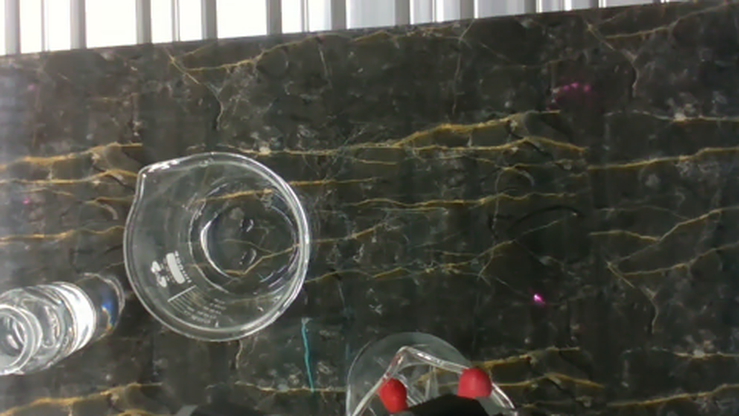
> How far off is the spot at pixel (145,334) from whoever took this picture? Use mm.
About 410 millimetres
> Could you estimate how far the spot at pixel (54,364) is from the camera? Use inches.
About 16.0 inches
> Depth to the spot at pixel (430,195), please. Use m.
About 0.419 metres
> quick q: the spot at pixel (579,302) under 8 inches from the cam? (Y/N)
N
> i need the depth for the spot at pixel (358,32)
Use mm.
About 418 millimetres
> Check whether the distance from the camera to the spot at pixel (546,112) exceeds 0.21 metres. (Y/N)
Y
